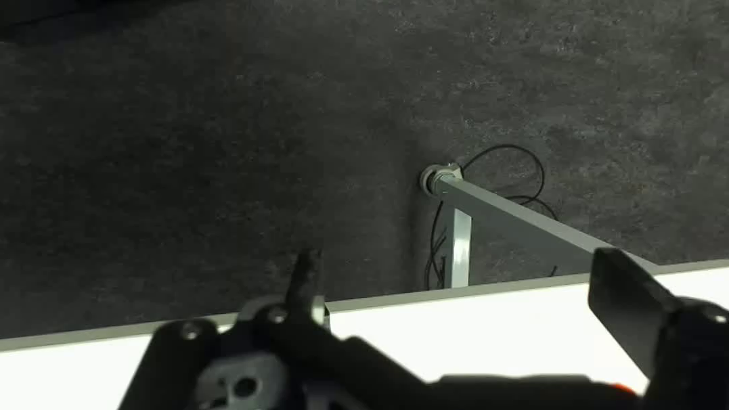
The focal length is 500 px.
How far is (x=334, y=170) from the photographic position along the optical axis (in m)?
1.256

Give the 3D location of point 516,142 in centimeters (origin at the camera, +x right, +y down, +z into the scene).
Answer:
(41.4, -17.1, 135.8)

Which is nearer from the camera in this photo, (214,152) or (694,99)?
(214,152)

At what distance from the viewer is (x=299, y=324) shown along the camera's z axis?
0.370ft

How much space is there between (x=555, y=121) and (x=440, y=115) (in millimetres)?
339

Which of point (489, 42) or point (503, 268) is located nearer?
point (489, 42)

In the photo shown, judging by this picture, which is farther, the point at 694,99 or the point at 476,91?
the point at 694,99

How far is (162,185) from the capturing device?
1.165 meters

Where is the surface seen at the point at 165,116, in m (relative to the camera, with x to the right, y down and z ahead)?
(-0.455, -0.202, 1.128)

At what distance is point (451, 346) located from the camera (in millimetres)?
527

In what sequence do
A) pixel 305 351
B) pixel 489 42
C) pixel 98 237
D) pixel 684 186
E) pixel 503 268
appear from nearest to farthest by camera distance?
pixel 305 351
pixel 98 237
pixel 489 42
pixel 503 268
pixel 684 186

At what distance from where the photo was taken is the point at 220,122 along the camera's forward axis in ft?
3.808

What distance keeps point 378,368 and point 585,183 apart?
1.501 meters

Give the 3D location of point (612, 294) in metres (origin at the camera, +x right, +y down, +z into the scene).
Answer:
(0.072, 0.026, 0.146)

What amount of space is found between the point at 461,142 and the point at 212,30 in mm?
674

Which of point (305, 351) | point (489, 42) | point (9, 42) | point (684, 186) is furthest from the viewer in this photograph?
point (684, 186)

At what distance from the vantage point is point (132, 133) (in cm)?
112.0

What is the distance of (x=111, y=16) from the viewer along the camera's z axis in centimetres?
105.3

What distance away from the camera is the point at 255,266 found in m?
1.272

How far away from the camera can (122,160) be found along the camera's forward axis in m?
1.130

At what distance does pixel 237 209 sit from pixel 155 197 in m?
0.192

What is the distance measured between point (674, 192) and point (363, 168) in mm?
984

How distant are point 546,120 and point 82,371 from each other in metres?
1.249
